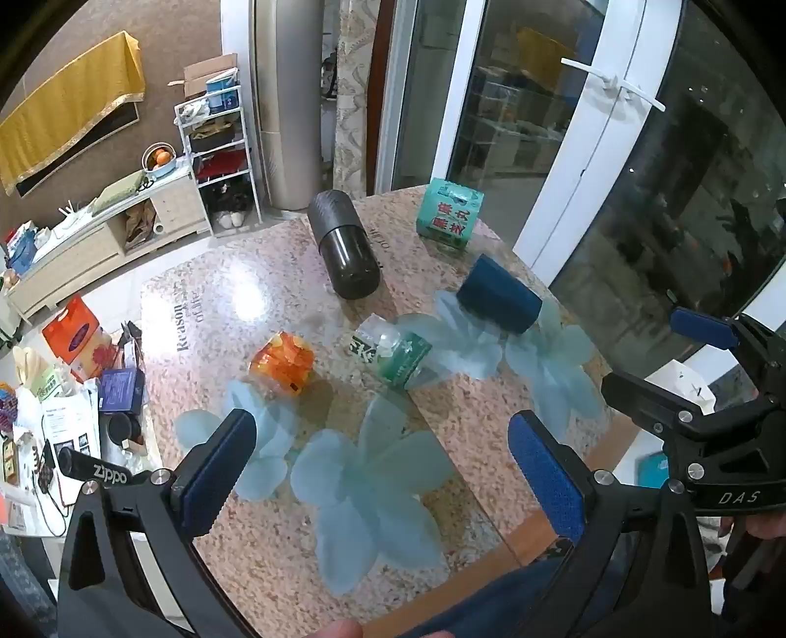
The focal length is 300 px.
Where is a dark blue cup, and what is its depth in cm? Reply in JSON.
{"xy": [498, 297], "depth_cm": 39.0}
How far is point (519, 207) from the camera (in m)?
1.996
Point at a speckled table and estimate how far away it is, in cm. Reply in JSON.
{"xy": [275, 564], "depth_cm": 23.3}
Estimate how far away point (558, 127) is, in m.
1.937
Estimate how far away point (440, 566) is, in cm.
25.0
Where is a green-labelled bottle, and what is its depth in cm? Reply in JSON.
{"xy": [393, 353], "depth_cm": 32.3}
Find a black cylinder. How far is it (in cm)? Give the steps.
Position in the image: (344, 245)
Edges: (320, 253), (367, 235)
Apparent size = √((367 − 320)² + (253 − 235)²) = 50 px
True size ≈ 7.1 cm
Distance from the camera = focal length × true size ÷ apparent size = 300 × 7.1 ÷ 50 = 42.6 cm
